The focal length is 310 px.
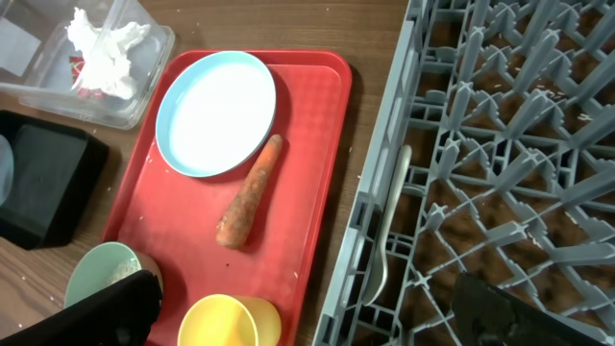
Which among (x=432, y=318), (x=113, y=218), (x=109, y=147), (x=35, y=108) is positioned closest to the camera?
(x=432, y=318)

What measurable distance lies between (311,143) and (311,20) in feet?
0.616

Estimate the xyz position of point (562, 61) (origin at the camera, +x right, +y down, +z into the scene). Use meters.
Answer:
(0.243, -0.105, 0.290)

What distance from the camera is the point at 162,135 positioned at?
0.441 m

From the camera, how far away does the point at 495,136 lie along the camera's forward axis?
11.90 inches

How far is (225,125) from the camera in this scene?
42.4cm

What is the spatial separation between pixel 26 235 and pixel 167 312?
29.8 centimetres

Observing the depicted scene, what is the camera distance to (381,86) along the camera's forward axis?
374 millimetres

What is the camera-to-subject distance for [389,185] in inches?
12.07

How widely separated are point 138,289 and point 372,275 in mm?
246

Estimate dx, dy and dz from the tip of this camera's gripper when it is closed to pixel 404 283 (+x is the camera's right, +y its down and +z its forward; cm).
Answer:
(9.3, 6.8, 19.4)

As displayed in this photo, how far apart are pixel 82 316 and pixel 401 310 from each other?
0.284 meters

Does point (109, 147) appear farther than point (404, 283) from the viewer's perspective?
Yes

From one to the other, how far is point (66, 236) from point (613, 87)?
2.228 feet

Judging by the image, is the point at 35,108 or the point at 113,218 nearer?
the point at 113,218

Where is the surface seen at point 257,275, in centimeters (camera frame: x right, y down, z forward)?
(-5.4, 11.7, 35.3)

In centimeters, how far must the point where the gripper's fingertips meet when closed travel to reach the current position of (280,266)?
26.4

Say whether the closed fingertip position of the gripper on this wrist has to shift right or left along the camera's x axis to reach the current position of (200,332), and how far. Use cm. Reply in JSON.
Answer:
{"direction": "left", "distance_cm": 9.6}

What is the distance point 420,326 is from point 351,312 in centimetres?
6.2

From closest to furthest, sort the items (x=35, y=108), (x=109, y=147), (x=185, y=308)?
(x=185, y=308), (x=109, y=147), (x=35, y=108)

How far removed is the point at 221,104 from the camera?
437 millimetres

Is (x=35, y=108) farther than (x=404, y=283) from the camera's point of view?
Yes

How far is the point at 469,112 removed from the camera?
12.44 inches

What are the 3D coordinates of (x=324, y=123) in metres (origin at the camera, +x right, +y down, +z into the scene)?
(0.024, -0.059, 0.382)

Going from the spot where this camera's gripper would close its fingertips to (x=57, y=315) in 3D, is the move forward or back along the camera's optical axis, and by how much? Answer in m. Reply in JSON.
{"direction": "back", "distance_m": 0.031}

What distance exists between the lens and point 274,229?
1.188ft

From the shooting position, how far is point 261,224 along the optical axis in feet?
1.212
